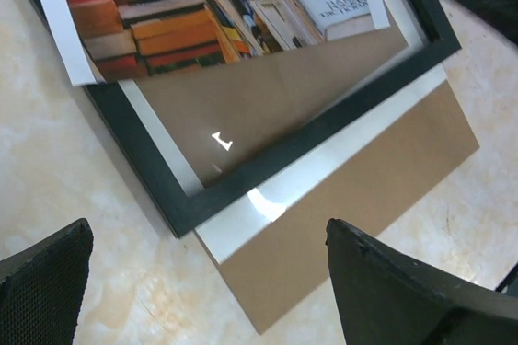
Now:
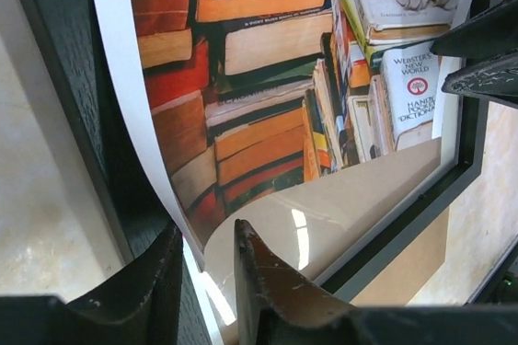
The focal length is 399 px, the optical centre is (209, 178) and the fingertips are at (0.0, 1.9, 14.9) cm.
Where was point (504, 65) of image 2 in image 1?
out of view
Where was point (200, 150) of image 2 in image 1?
[116, 30]
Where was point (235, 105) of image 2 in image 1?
[143, 7]
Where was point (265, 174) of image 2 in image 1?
[186, 53]
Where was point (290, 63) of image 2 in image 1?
out of view
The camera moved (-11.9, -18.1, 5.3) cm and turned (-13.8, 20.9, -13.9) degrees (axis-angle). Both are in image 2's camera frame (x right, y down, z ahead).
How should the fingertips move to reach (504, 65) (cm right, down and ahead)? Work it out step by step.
Same point in image 1: out of view, so can't triangulate
Depth ≈ 24.2 cm
Right of the camera ≈ 18.2 cm
Down from the camera ≈ -6.9 cm
From the fingertips = (right, down, depth) − fingertips = (18.2, -6.9, 24.2) − (0.0, 1.9, 14.9) = (18.2, -8.8, 9.3) cm
Between the fingers? no
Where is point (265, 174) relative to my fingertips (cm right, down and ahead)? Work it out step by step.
Same point in image 1: (186, 53)
Lens distortion: small
With the camera's turn undone = (186, 53) rotated by (13.8, -20.9, 13.9) degrees = (70, -102)
Disparity in y = -102 − 174 = -276 px
Pixels from centre = -102 − 178 = -280 px
Depth = (focal length × move down − pixels from centre × move ahead) ÷ disparity = (399 × (-18.1) − (-280) × 5.3) ÷ (-276) = (-7221.9 − (-1484)) ÷ (-276) = -5737.9 ÷ (-276) = 20.8 cm
Right of the camera = (x − centre x) × depth ÷ focal length = (265 − 209) × 20.8 ÷ 399 = 2.9 cm
Down from the camera = (y − centre y) × depth ÷ focal length = (174 − 178) × 20.8 ÷ 399 = -0.2 cm
From the fingertips = (right, down, depth) − fingertips = (2.9, -0.2, 20.8) − (0.0, 1.9, 14.9) = (2.9, -2.1, 5.9) cm
Between the fingers? no
